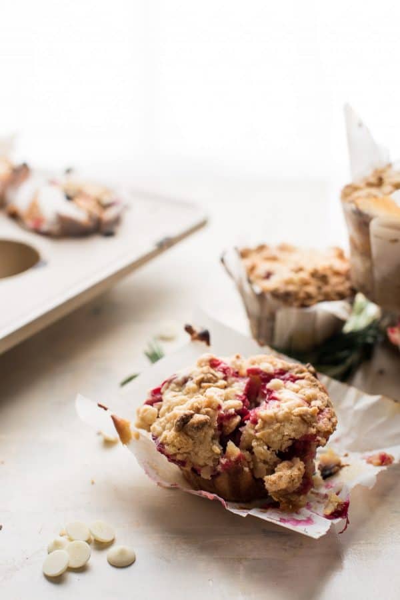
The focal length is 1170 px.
[request] distance from camera to the muffin seen at 242,426?
[reply] 48.2 centimeters
[request] Which has more distance from the camera: the paper muffin wrapper seen at 284,317 or the spot at 230,451?
[reply] the paper muffin wrapper seen at 284,317
[request] In this picture, how far from the camera is the rosemary sprig seen at 347,342?
[reply] 58.3 centimeters
[request] Seen from the camera, which is farther off, the spot at 11,232 or the spot at 84,465?
[reply] the spot at 11,232
[request] Need depth of the spot at 120,321 from the camera.
[reply] 62.9 centimeters
[request] In the actual world, the paper muffin wrapper seen at 284,317 is how far from the rosemary sprig seen at 347,342?
[reply] 4.0 centimeters
